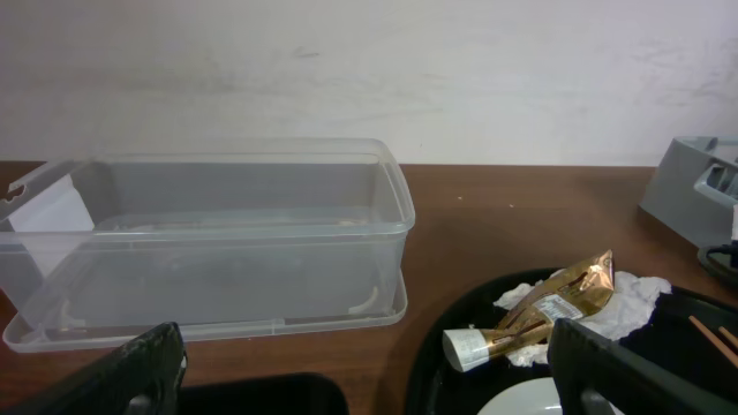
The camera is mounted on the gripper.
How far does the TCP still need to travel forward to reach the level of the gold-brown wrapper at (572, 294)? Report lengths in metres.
0.170 metres

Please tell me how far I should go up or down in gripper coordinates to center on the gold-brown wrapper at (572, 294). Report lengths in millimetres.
down 123 millimetres

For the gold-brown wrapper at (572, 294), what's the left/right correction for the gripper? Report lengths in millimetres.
right 165 millimetres

